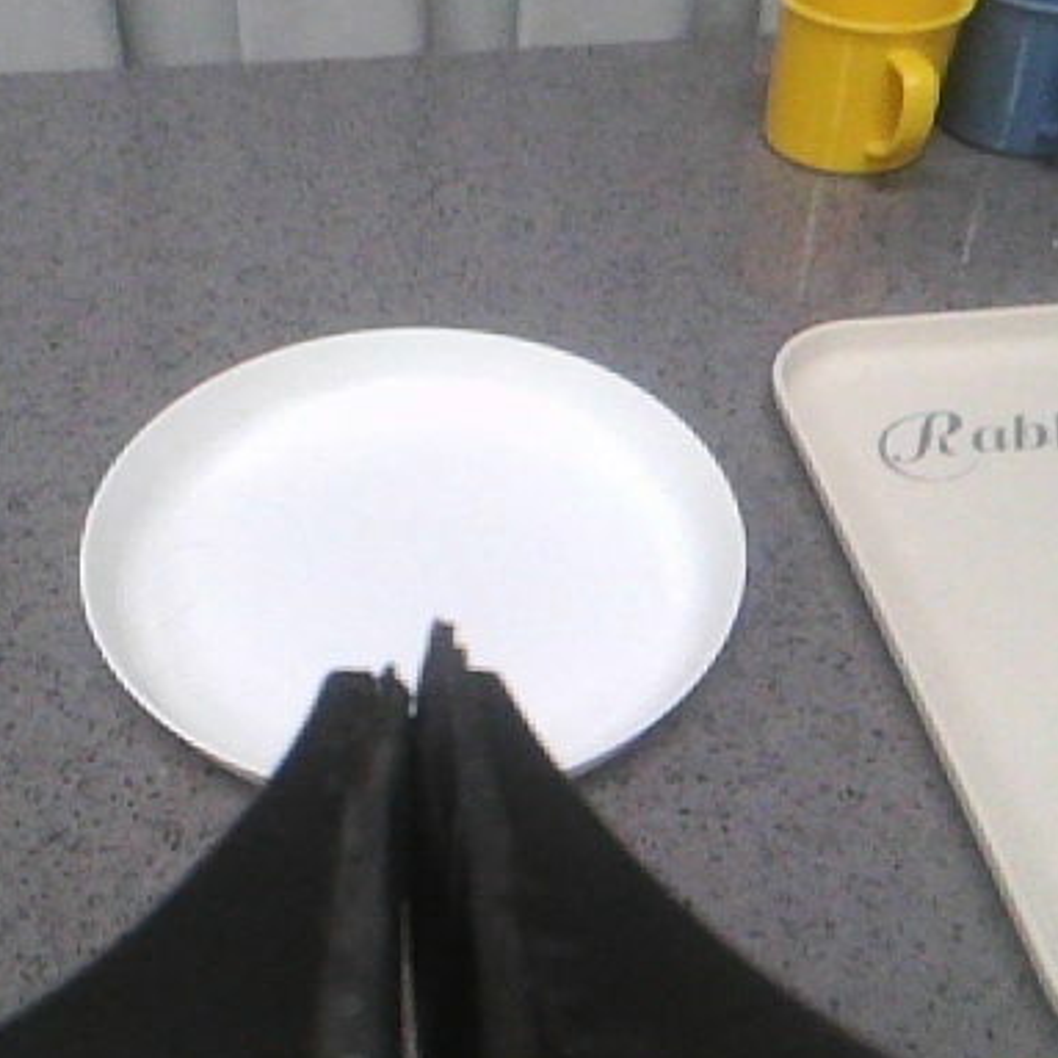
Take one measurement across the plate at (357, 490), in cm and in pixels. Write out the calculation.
Physical size ≈ 18.4 cm
Edges: (80, 558), (743, 546)
Size in pixels = √((743 − 80)² + (558 − 546)²) = 663 px
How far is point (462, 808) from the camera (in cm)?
9.4
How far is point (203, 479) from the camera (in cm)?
42.3
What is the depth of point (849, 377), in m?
0.456
